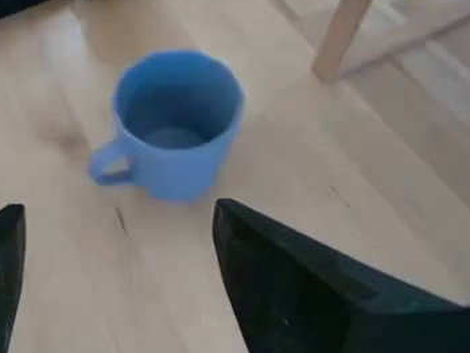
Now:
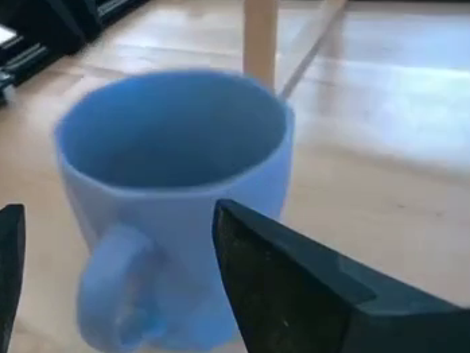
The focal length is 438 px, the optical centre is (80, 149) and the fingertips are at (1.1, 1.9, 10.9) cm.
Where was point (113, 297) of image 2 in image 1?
[102, 165]
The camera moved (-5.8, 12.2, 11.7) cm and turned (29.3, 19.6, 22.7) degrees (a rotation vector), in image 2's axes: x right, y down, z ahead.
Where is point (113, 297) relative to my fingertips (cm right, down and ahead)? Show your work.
Same point in image 1: (102, 165)
Lens distortion: small
With the camera's turn undone = (102, 165) rotated by (-29.3, -19.6, -22.7) degrees = (-3, 439)
Parallax in y = 439 - 297 = 142 px
Pixels from centre = 439 - 149 = 290 px
Depth = (focal length * move down - pixels from centre * move ahead) / parallax = (438 * 12.2 - 290 * 11.7) / 142 = (5343.6 - 3393) / 142 = 1950.6 / 142 = 13.7 cm
Right of the camera = (x - centre x) * depth / focal length = (113 - 80) * 13.7 / 438 = 1.0 cm
Down from the camera = (y - centre y) * depth / focal length = (297 - 149) * 13.7 / 438 = 4.6 cm
Offset = (right, down, depth) - fingertips = (1.0, 4.6, 13.7) - (1.1, 1.9, 10.9) = (-0.1, 2.7, 2.8) cm
Between the fingers? no
